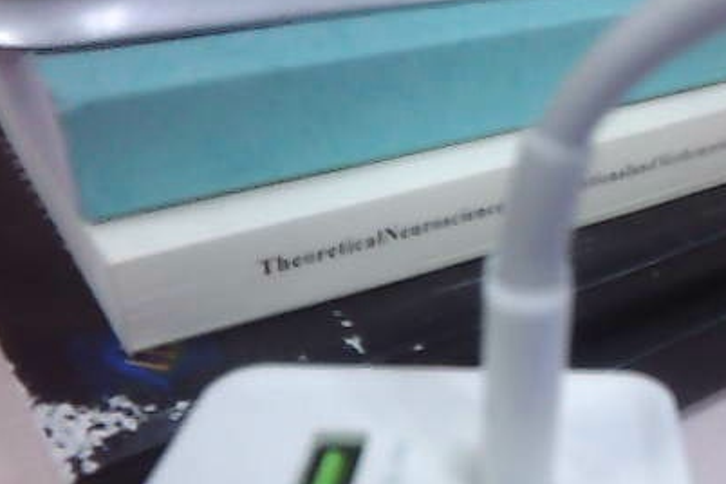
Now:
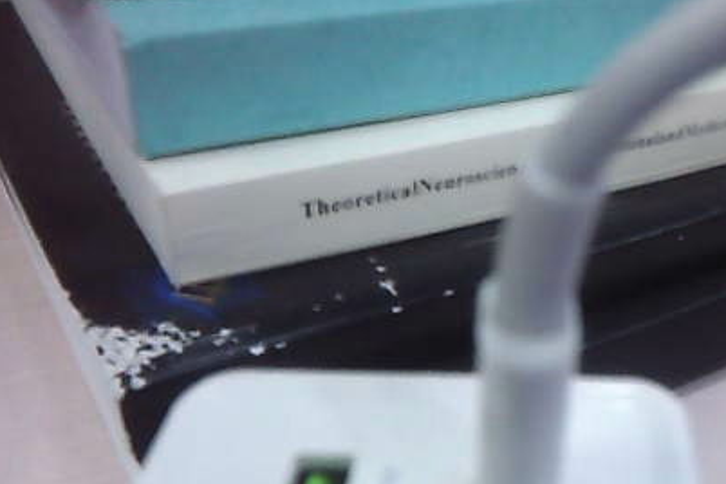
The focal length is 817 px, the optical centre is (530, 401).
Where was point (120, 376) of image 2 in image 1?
[70, 461]
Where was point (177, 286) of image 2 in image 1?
[131, 352]
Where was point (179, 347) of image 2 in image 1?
[133, 424]
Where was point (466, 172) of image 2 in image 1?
[432, 217]
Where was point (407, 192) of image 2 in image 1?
[371, 242]
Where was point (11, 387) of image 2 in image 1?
out of view
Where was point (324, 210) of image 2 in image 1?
[283, 266]
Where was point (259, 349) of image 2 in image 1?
hidden
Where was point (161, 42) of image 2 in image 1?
[103, 102]
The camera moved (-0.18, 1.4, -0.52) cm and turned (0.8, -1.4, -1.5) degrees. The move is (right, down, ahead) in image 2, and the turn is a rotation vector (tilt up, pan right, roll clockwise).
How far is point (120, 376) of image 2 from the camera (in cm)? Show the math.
Match in image 1: (70, 461)
Lens distortion: small
Without the rotation = (70, 461) rotated by (-0.8, 1.4, 1.5) degrees = (94, 460)
Shift in y = 460 - 376 = 84 px
Pixels from centre = 460 - 401 = 59 px
Depth = (focal length * move down - pixels from centre * move ahead) / shift = (817 * 1.4 - 59 * (-0.52)) / 84 = (1143.8 - (-30.68)) / 84 = 1174.48 / 84 = 14.0 cm
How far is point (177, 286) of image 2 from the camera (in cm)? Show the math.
Match in image 1: (131, 352)
Lens distortion: small
Without the rotation = (131, 352) rotated by (-0.8, 1.4, 1.5) degrees = (157, 354)
Shift in y = 354 - 286 = 68 px
Pixels from centre = 354 - 401 = -47 px
Depth = (focal length * move down - pixels from centre * move ahead) / shift = (817 * 1.4 - (-47) * (-0.52)) / 68 = (1143.8 - 24.44) / 68 = 1119.36 / 68 = 16.5 cm
